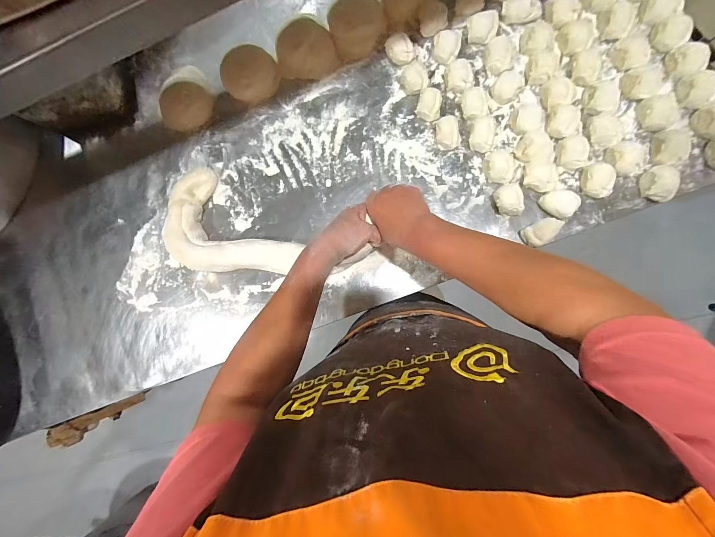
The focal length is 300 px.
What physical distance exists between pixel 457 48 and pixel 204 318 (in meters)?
0.665

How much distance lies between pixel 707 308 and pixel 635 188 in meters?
1.160

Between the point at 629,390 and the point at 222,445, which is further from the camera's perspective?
the point at 222,445

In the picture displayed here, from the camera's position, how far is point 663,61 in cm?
49.4

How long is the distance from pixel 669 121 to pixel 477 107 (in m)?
0.304

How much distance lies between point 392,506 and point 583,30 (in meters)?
0.693

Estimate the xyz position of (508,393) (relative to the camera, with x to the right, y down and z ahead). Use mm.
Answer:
(98, 81, 198)

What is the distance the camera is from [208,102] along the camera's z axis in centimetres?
57.7

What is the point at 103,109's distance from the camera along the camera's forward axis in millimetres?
565

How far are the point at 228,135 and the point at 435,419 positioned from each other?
0.612 m

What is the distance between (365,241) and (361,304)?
0.514 feet

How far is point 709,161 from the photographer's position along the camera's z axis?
0.481m

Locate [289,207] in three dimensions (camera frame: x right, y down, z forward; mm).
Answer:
(-129, -115, 573)

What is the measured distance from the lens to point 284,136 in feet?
1.892

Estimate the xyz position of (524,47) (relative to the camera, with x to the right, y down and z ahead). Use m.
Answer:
(0.285, -0.376, 0.516)

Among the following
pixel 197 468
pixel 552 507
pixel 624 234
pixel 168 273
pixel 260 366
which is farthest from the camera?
pixel 624 234

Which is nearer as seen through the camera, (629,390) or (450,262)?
(629,390)

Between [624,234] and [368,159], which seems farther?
[624,234]

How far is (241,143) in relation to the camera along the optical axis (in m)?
0.587

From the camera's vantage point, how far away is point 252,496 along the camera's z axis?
0.600ft

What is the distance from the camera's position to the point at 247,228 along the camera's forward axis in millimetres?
584

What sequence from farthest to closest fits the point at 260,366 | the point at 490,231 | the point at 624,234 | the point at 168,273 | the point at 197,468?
the point at 624,234 > the point at 168,273 > the point at 490,231 > the point at 260,366 > the point at 197,468

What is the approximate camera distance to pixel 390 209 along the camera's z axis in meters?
0.407
